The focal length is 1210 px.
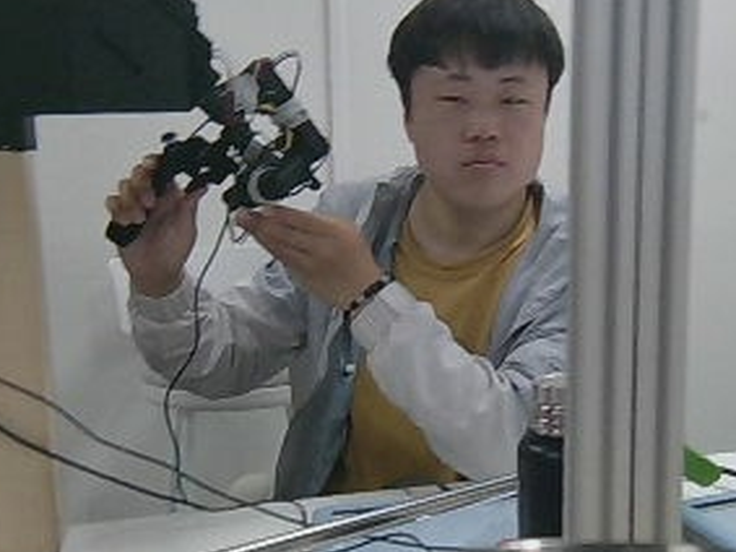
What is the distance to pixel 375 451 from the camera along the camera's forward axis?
62.83 inches

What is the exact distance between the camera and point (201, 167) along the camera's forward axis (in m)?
1.314

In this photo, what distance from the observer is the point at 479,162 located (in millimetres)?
1427

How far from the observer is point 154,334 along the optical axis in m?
1.456

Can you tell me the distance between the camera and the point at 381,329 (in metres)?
1.368

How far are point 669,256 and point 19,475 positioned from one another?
78.4cm

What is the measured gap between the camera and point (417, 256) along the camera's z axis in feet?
5.189

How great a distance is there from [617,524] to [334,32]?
2007 mm

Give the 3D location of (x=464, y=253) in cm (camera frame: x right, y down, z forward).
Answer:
(12.2, -2.8, 153.6)

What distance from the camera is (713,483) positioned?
1239mm

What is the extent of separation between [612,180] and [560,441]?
29.2 cm

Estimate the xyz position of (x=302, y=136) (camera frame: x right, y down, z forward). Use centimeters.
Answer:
(-6.7, -14.6, 131.2)

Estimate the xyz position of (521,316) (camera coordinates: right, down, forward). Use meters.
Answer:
(0.186, 0.049, 1.460)

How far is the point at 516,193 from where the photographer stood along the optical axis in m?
1.473

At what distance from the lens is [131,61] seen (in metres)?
1.187
